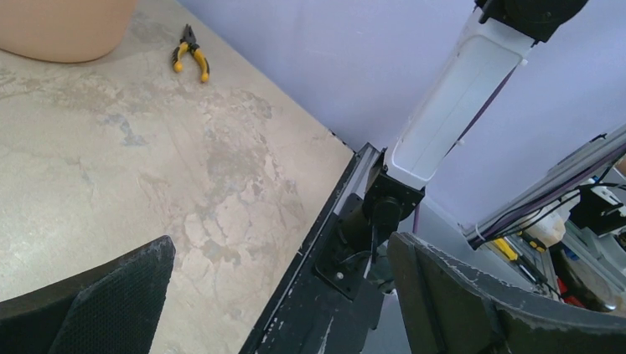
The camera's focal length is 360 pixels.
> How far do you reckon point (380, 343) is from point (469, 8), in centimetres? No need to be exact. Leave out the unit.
54
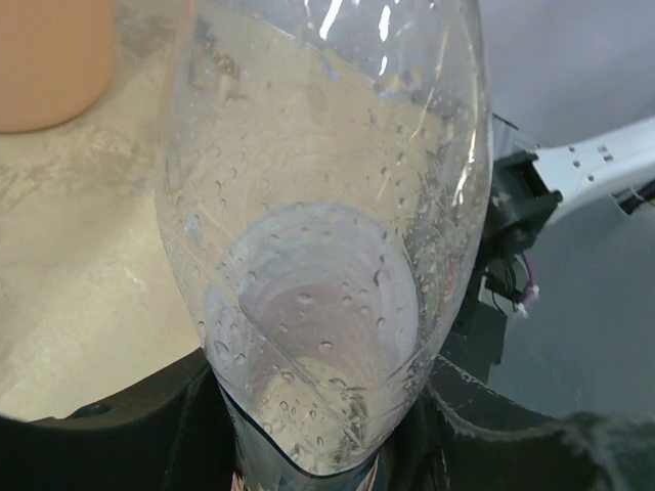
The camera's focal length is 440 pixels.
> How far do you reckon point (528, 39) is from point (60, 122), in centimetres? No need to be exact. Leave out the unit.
58
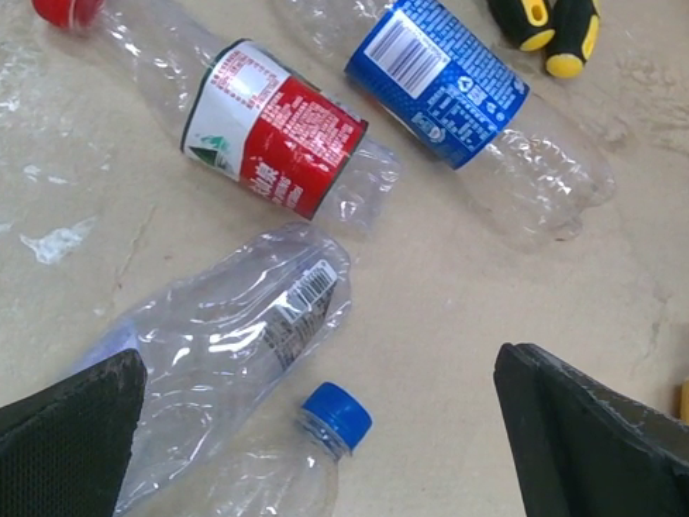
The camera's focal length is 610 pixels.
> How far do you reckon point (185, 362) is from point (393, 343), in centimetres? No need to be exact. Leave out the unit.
11
